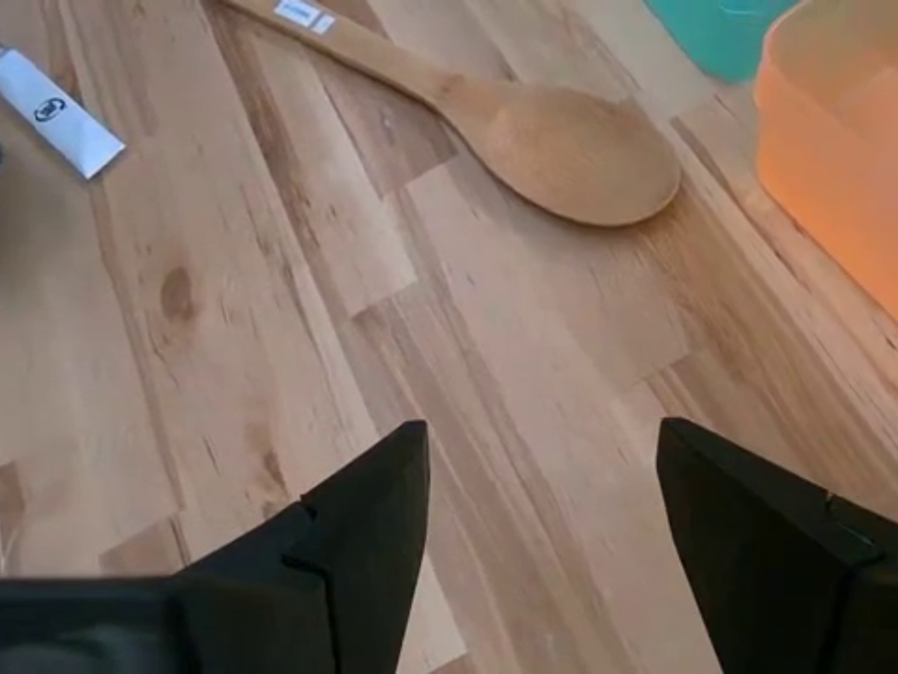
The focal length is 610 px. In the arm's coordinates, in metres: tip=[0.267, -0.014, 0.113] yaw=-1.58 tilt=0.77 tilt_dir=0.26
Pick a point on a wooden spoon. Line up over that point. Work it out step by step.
Wooden spoon: pixel (504, 122)
Where the gripper would land: (612, 511)
Gap right in the picture ≈ -0.036 m
Gap up in the picture ≈ 0.172 m
Picture right, in the arm's axes = (cos(yaw), sin(yaw)) = (cos(-1.58), sin(-1.58)) = (-0.009, -1.000)
Picture up, in the arm's axes = (-sin(yaw), cos(yaw)) = (1.000, -0.009)
Move = gap right * picture right + gap up * picture up = -0.036 * (-0.009, -1.000) + 0.172 * (1.000, -0.009) = (0.172, 0.034) m
New position = tip + move = (0.267, -0.014) + (0.172, 0.034) = (0.439, 0.020) m
Length of the move = sqrt(0.172^2 + 0.034^2) = 0.175 m
Lined up to begin with (within 0.02 m)? 0.175 >= 0.02, so no
